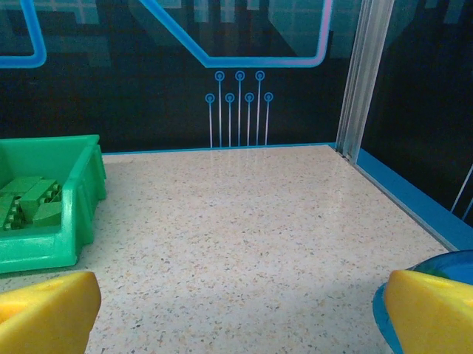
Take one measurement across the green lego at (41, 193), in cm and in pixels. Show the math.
True size ~ 5.0 cm
Endpoints: (23, 213), (53, 180)
Size in pixels = sqrt((53 - 23)**2 + (213 - 180)**2) = 45 px
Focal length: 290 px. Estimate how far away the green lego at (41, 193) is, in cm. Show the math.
Distance = focal length * true size / size in pixels = 290 * 5.0 / 45 = 32.2 cm
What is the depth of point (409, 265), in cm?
28.6
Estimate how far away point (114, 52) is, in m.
0.469
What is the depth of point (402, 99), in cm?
46.2
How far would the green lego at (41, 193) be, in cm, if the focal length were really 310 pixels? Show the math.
Distance = focal length * true size / size in pixels = 310 * 5.0 / 45 = 34.4 cm
